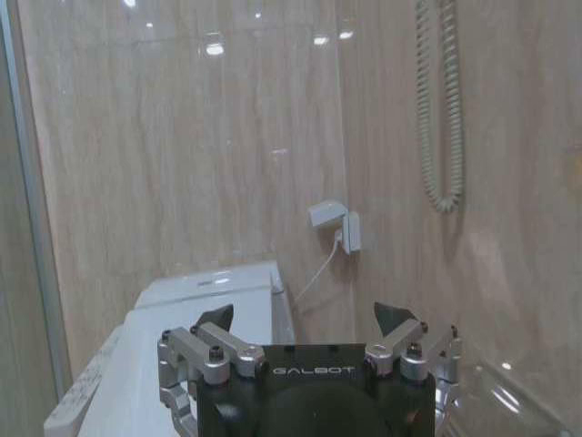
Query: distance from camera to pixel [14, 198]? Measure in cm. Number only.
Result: 88.0
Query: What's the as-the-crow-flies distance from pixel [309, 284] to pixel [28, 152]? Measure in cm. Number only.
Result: 95.5
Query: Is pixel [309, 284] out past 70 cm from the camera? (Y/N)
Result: Y
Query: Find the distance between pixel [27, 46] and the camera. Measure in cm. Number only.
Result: 90.0
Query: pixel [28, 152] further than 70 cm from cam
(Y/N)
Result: Y
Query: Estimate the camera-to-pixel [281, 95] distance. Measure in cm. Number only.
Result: 97.0
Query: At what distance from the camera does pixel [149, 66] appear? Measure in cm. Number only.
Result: 93.0
